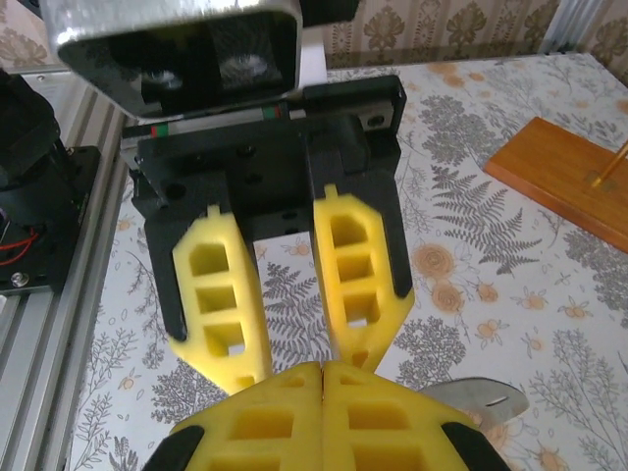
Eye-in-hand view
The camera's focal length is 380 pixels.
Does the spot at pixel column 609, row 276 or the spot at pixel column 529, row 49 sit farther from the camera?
The spot at pixel column 529, row 49

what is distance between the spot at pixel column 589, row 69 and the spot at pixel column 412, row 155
About 37cm

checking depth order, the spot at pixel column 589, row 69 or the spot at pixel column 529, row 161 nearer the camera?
The spot at pixel column 529, row 161

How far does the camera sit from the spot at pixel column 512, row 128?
About 50cm

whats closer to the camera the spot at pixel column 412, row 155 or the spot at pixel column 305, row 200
The spot at pixel column 305, row 200

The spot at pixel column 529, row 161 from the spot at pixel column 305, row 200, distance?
About 39cm

